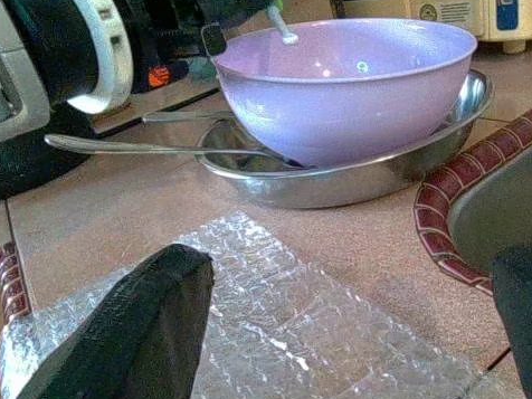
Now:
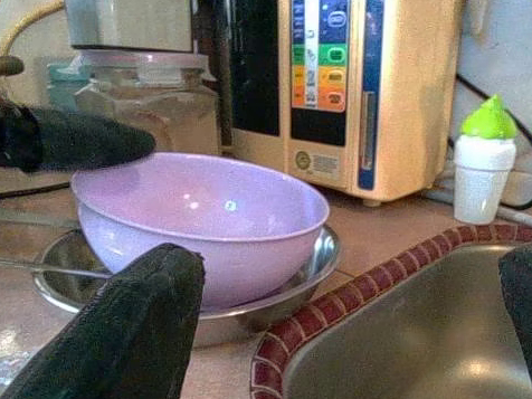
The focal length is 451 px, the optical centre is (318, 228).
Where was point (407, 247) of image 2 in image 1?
out of view
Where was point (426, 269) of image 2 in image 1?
out of view
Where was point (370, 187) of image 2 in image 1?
[513, 25]
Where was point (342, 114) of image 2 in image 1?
out of view
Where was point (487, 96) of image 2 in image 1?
out of view
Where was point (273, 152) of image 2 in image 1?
[393, 13]
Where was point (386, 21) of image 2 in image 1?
out of view
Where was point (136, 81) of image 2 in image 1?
out of view
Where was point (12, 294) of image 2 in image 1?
[181, 185]
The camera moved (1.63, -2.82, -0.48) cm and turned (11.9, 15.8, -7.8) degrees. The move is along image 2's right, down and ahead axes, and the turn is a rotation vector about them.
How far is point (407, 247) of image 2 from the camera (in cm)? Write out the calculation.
Same point in image 1: out of view, so can't triangulate
Depth ≈ 37.5 cm
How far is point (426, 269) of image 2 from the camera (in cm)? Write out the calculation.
Same point in image 1: out of view, so can't triangulate
Depth ≈ 36.6 cm
